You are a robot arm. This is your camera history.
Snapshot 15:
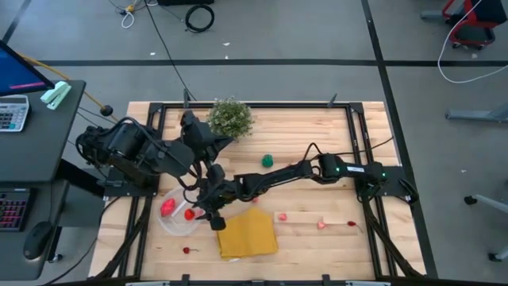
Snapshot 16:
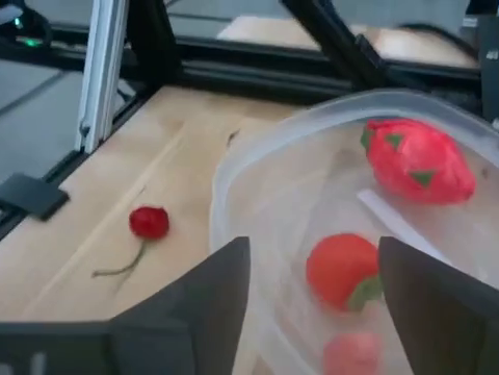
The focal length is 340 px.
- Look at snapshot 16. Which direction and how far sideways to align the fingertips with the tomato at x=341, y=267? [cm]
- 1.6 centimeters right
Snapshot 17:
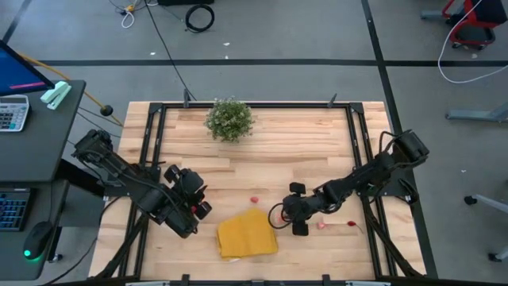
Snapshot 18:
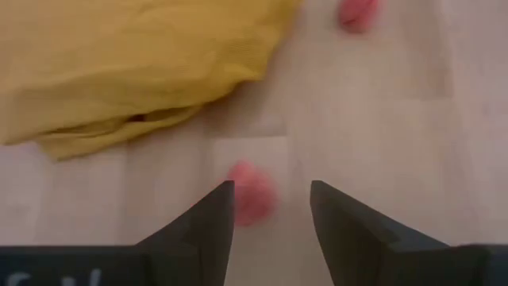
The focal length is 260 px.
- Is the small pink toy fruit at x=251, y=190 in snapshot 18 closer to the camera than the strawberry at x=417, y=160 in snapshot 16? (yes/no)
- yes
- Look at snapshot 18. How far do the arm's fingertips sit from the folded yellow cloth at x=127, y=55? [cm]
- 9.5 centimeters
